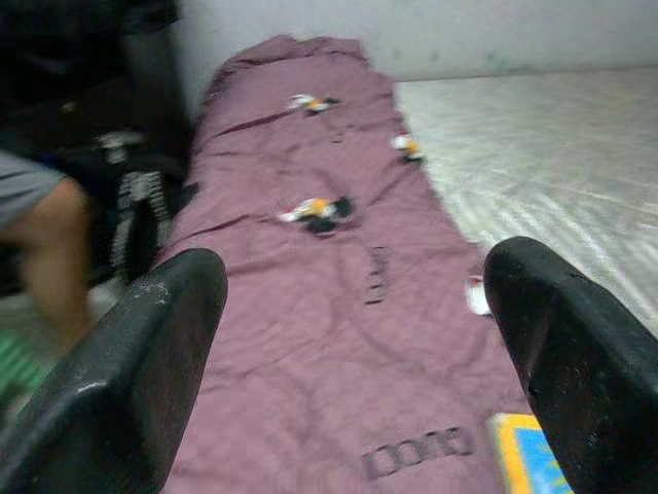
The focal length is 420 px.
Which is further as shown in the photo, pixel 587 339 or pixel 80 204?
pixel 80 204

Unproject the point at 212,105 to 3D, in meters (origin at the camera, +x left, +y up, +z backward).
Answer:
(0.299, 0.355, -1.049)

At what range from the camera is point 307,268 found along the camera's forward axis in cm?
57.2

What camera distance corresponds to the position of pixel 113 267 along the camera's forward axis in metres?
1.024

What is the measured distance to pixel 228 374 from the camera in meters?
0.443

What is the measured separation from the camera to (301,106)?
100.6 cm

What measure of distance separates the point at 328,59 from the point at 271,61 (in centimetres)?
15.2

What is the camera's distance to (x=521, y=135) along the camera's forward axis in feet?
3.095

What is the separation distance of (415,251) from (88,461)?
549 mm

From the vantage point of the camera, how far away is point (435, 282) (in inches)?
21.30

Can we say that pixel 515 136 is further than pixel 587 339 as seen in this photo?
Yes

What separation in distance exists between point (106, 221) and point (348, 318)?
0.788 meters

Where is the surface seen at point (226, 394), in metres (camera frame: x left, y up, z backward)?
(0.106, -0.149, -0.423)

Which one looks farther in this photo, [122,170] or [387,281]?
[122,170]

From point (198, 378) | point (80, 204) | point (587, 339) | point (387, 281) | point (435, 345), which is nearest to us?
point (587, 339)

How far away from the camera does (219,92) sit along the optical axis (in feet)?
3.578

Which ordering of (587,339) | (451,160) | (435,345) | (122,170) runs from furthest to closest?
(122,170) > (451,160) > (435,345) > (587,339)

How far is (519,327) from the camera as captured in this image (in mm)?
85

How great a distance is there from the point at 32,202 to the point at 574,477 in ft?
2.710

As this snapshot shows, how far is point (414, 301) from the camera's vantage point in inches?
20.51

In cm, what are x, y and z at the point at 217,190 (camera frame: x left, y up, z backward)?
(20.6, 10.2, -75.7)

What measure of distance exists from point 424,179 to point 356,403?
1.625 feet

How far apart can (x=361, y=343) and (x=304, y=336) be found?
0.066 metres
